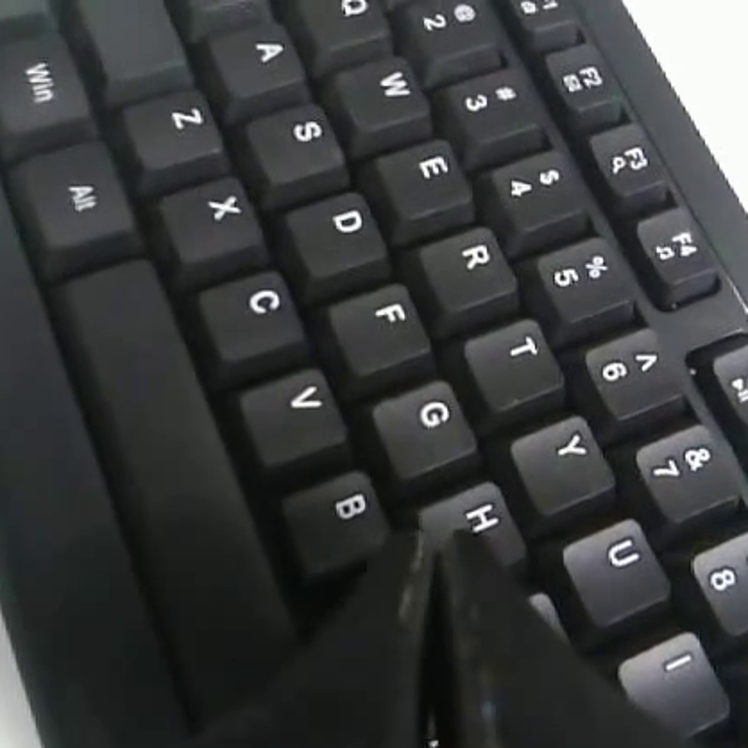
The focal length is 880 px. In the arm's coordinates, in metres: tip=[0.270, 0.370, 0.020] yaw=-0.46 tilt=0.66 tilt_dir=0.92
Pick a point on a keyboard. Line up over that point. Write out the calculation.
Keyboard: at (290, 281)
Where the gripper would land: (419, 642)
Offset right in the image ≈ -0.023 m
Offset up in the image ≈ 0.059 m
Image right, in the arm's axes = (cos(yaw), sin(yaw)) = (cos(-0.46), sin(-0.46)) = (0.896, -0.444)
Image up, in the arm's axes = (-sin(yaw), cos(yaw)) = (0.444, 0.896)
Move = offset right · image right + offset up · image up = -0.023 · (0.896, -0.444) + 0.059 · (0.444, 0.896) = (0.006, 0.063) m
Target = tip + move = (0.270, 0.370) + (0.006, 0.063) = (0.276, 0.433) m
Distance to move = √(0.006² + 0.063²) = 0.063 m
Lined up before the move (within 0.02 m)? 0.063 ≥ 0.02, so no
